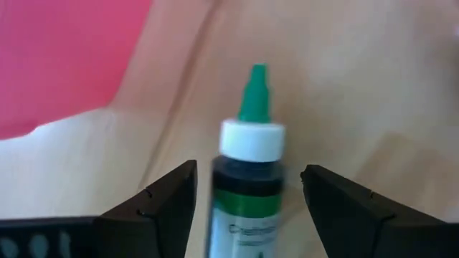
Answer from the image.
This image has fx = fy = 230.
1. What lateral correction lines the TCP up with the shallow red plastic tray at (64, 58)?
7.6 cm left
